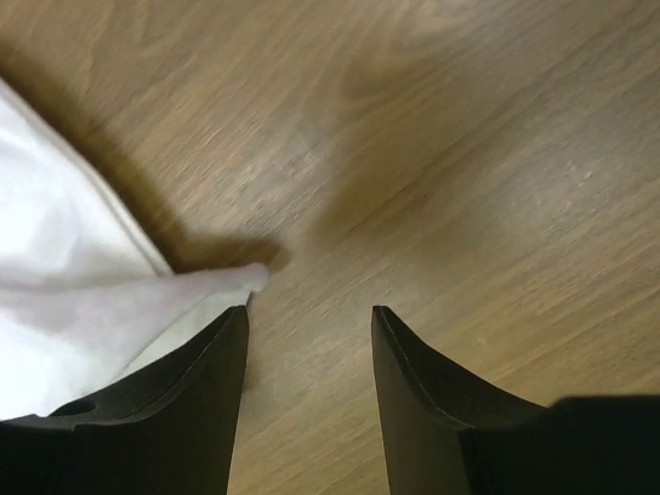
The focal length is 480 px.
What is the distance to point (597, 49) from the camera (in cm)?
15.0

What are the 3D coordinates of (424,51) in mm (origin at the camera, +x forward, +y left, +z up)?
(158, -31, 65)

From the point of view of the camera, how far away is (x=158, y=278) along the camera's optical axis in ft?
0.58

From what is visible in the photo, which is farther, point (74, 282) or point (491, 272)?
point (74, 282)

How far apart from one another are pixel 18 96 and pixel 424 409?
19.5cm

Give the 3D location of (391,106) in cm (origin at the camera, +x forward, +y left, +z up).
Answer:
(16.5, -2.1, 4.9)

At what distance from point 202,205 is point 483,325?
0.397 feet

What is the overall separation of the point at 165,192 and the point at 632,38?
170 millimetres

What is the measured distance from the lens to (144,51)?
17.2cm

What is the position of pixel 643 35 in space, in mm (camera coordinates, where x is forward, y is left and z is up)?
(147, -97, 65)

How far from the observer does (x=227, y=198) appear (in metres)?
0.19

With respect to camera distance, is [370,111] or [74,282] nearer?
[370,111]

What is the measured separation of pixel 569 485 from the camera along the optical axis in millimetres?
36

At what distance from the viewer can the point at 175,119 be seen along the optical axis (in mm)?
178

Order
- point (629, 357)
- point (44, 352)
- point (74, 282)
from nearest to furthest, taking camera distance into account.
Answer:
point (44, 352) < point (629, 357) < point (74, 282)

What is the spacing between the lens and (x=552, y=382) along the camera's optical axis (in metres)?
0.19

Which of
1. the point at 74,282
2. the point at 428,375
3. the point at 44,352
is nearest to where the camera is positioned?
the point at 428,375

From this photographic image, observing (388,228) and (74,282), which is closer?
(388,228)

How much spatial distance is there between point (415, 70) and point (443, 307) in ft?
0.29

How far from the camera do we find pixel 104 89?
178 millimetres

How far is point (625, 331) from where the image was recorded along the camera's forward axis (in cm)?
17.9

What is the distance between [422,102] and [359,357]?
105 mm

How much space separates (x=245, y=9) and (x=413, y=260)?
4.22 inches
